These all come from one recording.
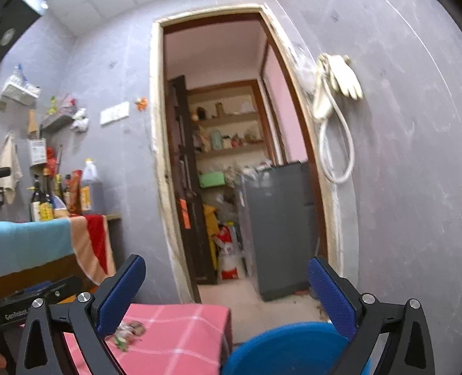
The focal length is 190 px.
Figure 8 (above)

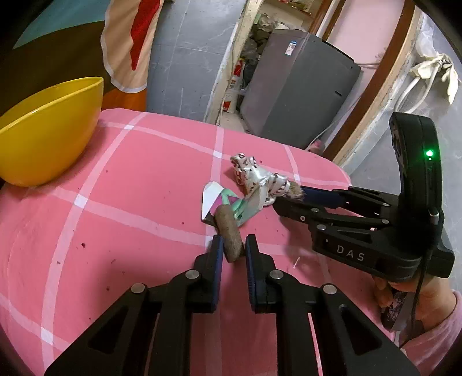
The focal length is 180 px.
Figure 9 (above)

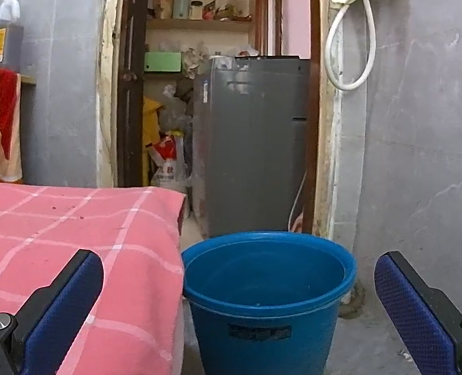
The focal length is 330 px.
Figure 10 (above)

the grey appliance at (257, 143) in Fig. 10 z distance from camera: 136.5 centimetres
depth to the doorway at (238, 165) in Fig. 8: 210.4 centimetres
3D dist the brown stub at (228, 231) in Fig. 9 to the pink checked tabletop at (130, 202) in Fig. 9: 7.6 centimetres
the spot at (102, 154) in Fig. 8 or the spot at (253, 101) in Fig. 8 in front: The spot at (102, 154) in Fig. 8
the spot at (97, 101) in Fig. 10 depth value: 87.5 centimetres
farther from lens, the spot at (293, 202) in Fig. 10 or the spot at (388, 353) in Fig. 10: The spot at (293, 202) in Fig. 10
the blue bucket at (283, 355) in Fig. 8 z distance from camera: 31.4 centimetres
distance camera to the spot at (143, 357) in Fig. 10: 21.1 centimetres
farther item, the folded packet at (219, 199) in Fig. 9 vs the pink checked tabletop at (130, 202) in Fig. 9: The folded packet
